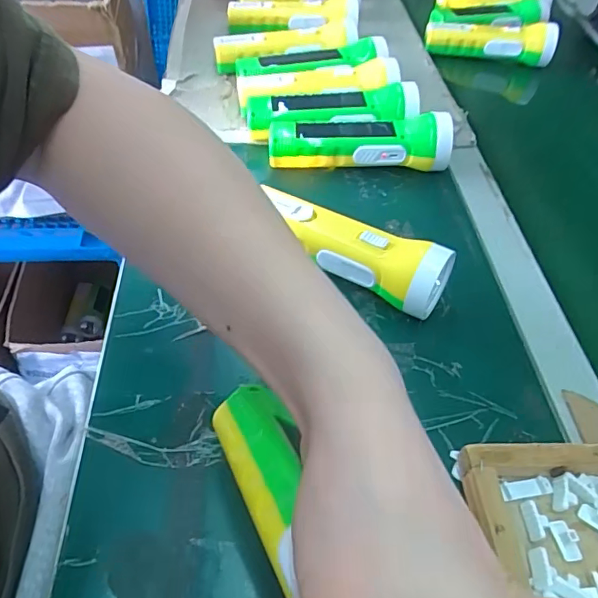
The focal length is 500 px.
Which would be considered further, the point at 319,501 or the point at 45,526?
the point at 45,526

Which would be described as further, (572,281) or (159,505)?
(572,281)

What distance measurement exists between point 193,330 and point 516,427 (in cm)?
22.2

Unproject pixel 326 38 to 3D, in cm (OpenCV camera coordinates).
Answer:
(3.2, -30.5, 58.8)

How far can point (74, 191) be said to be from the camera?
25.0cm

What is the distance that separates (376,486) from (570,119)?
0.748 meters

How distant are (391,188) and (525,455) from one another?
27.1 centimetres

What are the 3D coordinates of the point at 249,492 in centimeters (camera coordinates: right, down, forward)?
(-2.1, 8.2, 21.1)

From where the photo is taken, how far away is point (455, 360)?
0.348 m

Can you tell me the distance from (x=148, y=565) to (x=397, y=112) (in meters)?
0.424

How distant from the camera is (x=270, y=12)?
63.6cm

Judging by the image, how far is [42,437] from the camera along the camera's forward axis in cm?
39.0

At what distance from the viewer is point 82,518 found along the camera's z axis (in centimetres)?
26.5

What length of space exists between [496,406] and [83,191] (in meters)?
0.276

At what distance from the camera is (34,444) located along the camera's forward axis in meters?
0.382

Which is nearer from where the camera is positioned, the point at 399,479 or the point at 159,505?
the point at 399,479

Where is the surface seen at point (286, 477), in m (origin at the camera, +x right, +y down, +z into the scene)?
(-0.005, 0.074, 0.208)

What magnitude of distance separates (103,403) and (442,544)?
0.226 meters

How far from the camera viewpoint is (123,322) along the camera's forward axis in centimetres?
34.8

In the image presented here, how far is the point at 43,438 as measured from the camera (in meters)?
0.389

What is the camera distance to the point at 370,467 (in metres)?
0.156

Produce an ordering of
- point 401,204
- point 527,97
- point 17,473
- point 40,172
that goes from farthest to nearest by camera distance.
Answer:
point 527,97 → point 401,204 → point 17,473 → point 40,172

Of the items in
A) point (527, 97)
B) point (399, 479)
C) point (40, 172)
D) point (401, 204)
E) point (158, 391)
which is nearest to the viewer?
point (399, 479)
